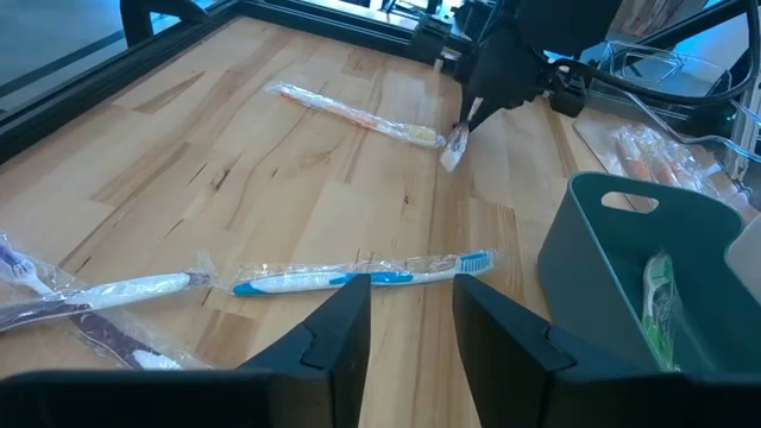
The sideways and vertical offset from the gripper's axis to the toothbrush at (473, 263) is 6 cm right and 8 cm down.
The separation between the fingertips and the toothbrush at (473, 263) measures 19 cm.
